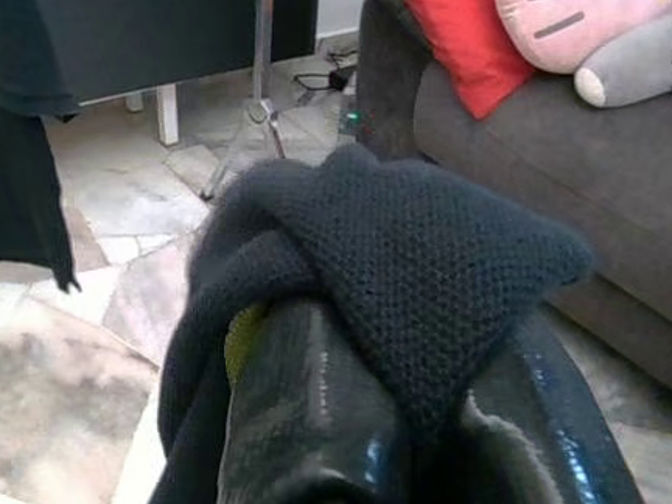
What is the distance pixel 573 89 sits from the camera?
3.328 feet

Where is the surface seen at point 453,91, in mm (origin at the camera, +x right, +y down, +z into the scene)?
(200, -278, 1105)

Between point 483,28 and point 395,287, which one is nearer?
point 395,287

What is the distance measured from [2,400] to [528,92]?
0.972m

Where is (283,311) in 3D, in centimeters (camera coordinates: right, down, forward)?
(-0.6, 0.6, 6.6)

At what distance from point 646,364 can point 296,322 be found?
1.084 m

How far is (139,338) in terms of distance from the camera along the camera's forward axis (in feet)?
3.535

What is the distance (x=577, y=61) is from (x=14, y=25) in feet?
2.584

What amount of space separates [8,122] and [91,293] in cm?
50.7

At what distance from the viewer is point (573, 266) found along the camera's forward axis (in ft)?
0.224

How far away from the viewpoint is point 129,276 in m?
1.205

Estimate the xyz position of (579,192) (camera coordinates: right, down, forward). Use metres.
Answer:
(0.366, -0.091, 0.986)

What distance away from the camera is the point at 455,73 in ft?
3.506

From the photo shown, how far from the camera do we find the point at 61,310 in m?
1.117

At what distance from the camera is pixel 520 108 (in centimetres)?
103.6

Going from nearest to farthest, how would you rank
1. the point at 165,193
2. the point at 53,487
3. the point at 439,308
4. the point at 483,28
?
the point at 439,308 → the point at 53,487 → the point at 483,28 → the point at 165,193

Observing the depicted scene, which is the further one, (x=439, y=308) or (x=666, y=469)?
(x=666, y=469)

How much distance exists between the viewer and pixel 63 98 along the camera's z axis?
0.713m

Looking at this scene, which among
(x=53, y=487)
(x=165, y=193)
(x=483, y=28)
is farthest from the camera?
(x=165, y=193)

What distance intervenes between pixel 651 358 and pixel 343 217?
1.067 m

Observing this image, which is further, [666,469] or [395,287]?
[666,469]

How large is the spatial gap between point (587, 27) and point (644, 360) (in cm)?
51.4

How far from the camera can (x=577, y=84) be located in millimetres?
993
